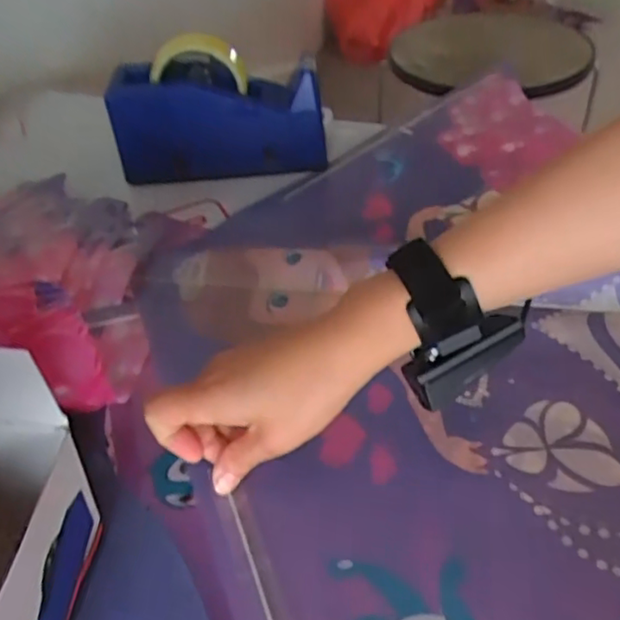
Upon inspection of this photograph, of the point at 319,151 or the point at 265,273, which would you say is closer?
the point at 265,273

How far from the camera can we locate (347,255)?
1.669 ft

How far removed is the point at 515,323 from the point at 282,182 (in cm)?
34.8

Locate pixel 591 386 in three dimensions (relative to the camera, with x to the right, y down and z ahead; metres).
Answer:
(0.186, 0.050, 0.411)

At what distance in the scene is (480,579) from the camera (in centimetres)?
32.6

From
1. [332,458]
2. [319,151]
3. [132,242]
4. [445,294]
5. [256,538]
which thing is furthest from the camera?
[319,151]

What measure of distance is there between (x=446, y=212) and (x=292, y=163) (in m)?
0.17

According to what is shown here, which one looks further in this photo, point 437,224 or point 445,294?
point 437,224

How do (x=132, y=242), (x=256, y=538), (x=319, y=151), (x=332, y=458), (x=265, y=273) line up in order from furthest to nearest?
(x=319, y=151) > (x=132, y=242) > (x=265, y=273) > (x=332, y=458) > (x=256, y=538)

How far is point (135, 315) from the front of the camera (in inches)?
19.26

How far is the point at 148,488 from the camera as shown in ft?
1.26

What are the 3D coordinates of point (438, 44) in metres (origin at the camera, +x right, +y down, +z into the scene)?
(0.206, -0.427, 1.001)

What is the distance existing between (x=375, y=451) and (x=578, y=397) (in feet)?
0.46

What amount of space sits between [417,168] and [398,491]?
14.10 inches

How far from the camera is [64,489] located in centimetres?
29.3

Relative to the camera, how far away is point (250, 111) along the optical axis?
0.59 meters

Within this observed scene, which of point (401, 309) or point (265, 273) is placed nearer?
point (401, 309)

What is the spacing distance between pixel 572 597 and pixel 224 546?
0.18 meters

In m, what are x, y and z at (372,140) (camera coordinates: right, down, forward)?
(0.068, -0.184, 0.676)

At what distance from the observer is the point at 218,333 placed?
0.48 meters

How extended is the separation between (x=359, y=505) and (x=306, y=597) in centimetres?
6.0

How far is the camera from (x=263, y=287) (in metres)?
0.50

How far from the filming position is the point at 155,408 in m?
0.34
